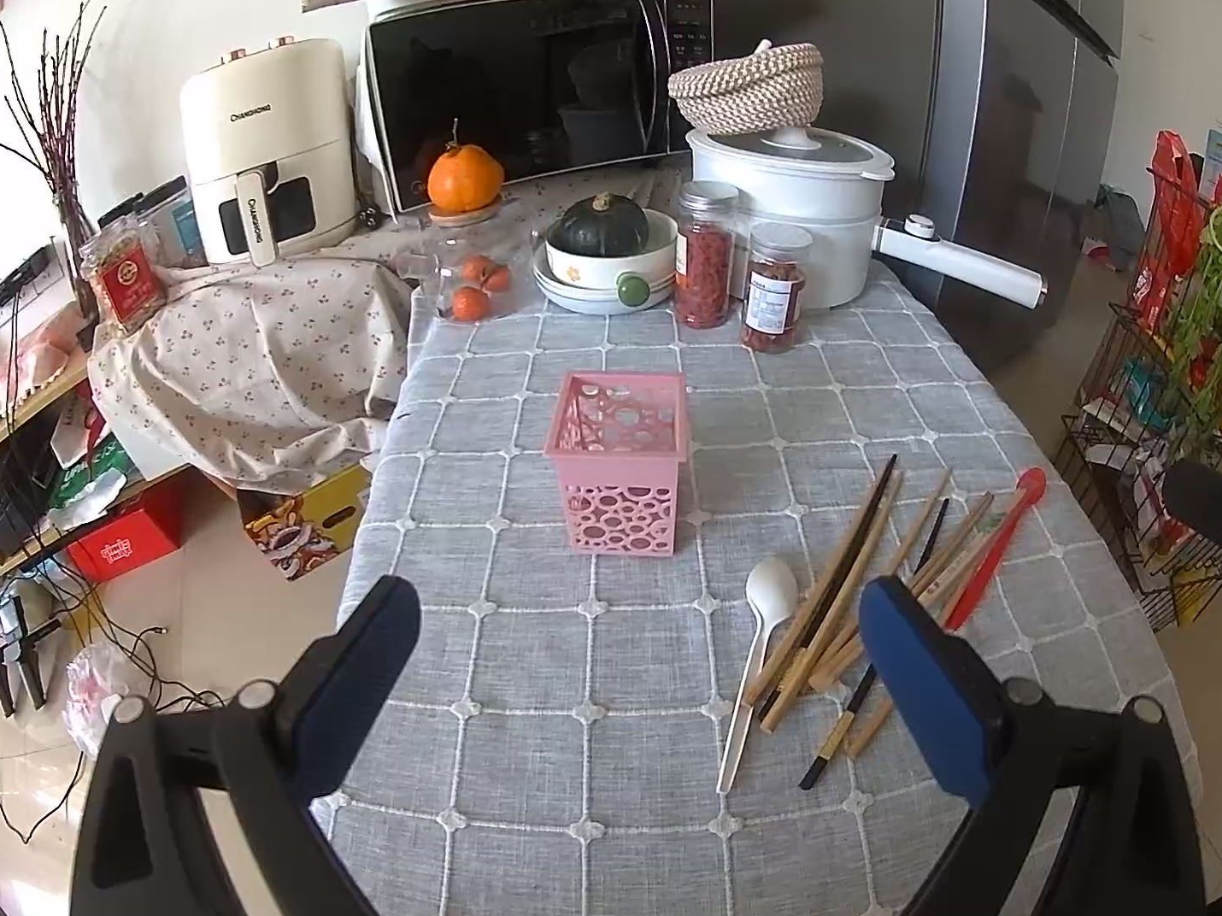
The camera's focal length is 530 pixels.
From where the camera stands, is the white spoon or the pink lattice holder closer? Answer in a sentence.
Comparing the white spoon with the pink lattice holder, the nearer to the camera is the white spoon.
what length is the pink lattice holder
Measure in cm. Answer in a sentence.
The maximum extent of the pink lattice holder is roughly 11.7 centimeters.
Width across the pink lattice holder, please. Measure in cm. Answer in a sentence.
The estimated width of the pink lattice holder is 6.8 centimeters.
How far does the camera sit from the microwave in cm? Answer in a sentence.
The estimated depth of the microwave from the camera is 52.5 centimeters.
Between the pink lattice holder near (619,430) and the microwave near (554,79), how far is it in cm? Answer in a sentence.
Going straight from the microwave near (554,79) to the pink lattice holder near (619,430) covers 46.7 centimeters.
